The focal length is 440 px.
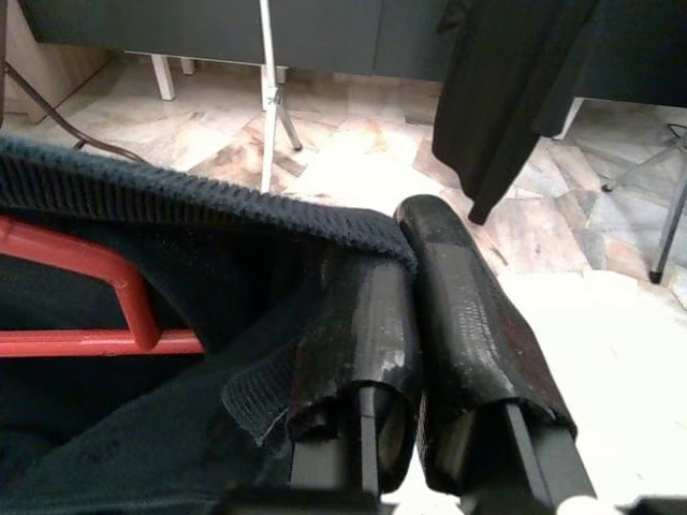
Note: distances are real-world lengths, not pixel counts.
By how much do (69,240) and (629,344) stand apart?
1.19m

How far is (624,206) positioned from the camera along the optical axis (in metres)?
1.37

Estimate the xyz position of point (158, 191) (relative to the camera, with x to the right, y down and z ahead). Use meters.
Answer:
(-0.030, -0.010, 0.069)

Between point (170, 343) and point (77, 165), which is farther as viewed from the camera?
point (170, 343)

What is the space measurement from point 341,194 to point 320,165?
0.521 ft

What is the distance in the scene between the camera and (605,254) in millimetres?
1204

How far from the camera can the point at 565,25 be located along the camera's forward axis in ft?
2.70

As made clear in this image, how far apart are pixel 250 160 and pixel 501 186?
76.2 cm

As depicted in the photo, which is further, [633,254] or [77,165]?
[633,254]

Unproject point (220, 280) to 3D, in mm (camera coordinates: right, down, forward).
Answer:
(-31, 7, 106)

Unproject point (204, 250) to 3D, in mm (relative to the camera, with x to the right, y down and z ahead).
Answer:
(-33, -1, 101)

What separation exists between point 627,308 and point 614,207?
0.42 m

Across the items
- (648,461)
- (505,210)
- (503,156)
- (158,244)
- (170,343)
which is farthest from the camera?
(505,210)

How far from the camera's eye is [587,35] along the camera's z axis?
80.5 cm

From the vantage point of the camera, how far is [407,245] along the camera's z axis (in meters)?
0.07

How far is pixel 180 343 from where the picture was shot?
120 millimetres

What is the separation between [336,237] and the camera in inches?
2.71

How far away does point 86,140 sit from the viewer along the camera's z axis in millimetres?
1165

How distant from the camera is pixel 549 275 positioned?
3.724 ft

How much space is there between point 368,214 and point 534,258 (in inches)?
47.55

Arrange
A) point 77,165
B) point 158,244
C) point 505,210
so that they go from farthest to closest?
point 505,210 > point 158,244 > point 77,165

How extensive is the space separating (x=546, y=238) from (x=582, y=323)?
11.12 inches

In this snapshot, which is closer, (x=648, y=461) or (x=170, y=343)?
(x=170, y=343)
